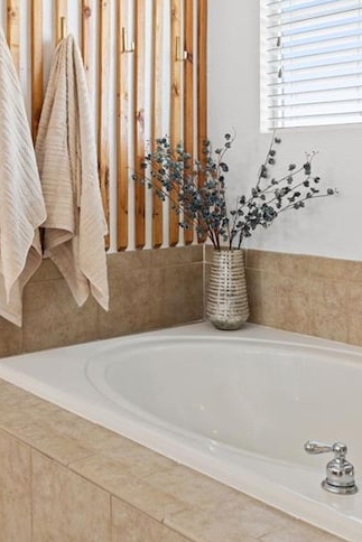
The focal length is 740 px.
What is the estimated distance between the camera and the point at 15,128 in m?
2.21

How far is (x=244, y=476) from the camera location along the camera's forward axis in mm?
1440

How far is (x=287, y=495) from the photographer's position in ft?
4.47

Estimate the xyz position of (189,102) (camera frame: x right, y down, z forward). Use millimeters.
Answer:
(37, -678, 2922)

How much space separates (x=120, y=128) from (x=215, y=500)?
1.62 metres

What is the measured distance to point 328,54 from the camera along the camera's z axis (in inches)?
98.3

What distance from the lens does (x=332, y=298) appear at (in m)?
2.53

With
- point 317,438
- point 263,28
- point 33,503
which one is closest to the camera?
point 33,503

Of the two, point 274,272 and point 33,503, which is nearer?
point 33,503

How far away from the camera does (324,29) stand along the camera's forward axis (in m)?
2.50

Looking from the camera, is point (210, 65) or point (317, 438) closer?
point (317, 438)

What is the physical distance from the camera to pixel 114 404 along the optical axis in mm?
1876

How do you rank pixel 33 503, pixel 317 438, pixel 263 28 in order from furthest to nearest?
pixel 263 28 → pixel 317 438 → pixel 33 503

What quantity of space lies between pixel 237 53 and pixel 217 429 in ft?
4.64

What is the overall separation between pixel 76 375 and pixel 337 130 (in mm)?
1178

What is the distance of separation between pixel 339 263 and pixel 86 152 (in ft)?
3.01

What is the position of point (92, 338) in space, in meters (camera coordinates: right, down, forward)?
(-0.31, 0.24, 2.65)

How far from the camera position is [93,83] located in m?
2.58

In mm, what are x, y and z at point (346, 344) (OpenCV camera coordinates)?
(544, 236, 2495)

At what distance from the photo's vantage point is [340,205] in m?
2.49

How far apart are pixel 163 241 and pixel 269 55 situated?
32.1 inches

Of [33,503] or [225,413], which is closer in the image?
[33,503]

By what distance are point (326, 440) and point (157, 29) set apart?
5.24 ft
